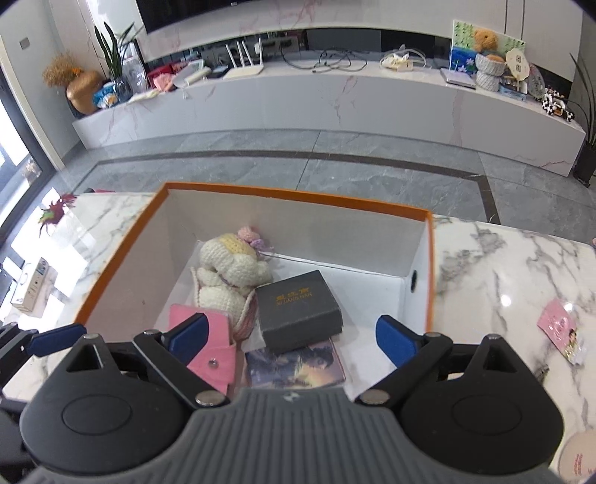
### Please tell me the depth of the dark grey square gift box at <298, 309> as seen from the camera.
~25.2 centimeters

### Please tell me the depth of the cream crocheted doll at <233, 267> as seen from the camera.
~27.7 centimeters

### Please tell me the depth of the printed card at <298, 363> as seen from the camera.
~25.0 centimeters

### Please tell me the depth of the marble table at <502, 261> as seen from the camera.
~30.3 centimeters

